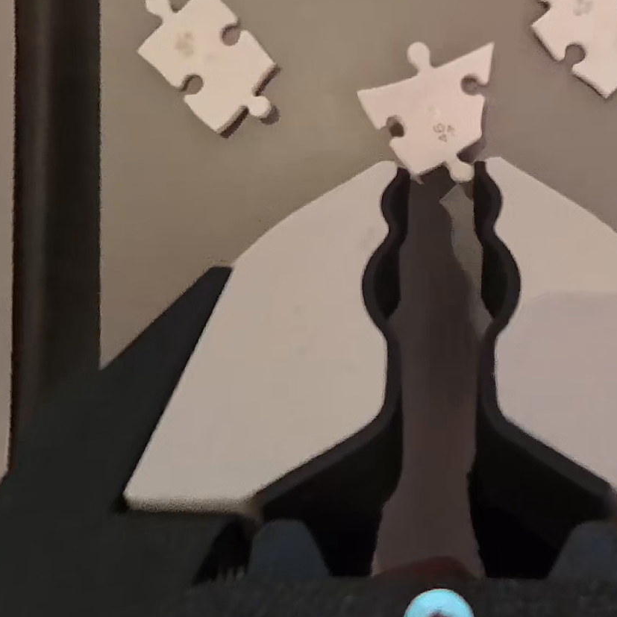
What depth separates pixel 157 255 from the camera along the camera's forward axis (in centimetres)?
16.9

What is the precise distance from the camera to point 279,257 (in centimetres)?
10.0

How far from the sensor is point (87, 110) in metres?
0.169

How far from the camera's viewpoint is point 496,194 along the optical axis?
10.6 cm

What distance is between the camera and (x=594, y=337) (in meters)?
0.076

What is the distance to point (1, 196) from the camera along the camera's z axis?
7.00 inches

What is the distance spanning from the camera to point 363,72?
149 mm

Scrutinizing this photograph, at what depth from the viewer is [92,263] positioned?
17.4cm

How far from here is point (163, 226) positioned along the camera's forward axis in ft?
0.550
